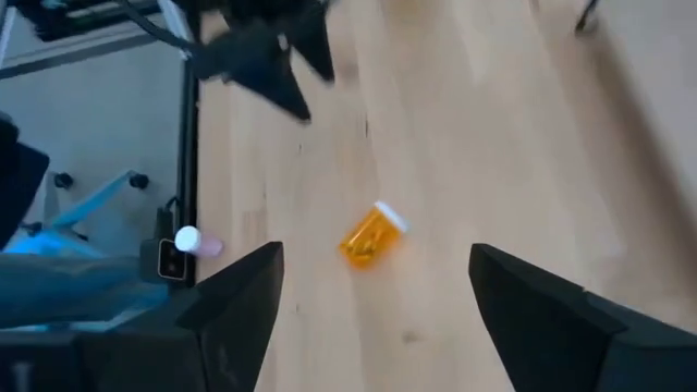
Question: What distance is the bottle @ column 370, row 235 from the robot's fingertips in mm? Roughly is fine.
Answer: 278

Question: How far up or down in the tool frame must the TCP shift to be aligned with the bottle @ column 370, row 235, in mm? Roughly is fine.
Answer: down: 126

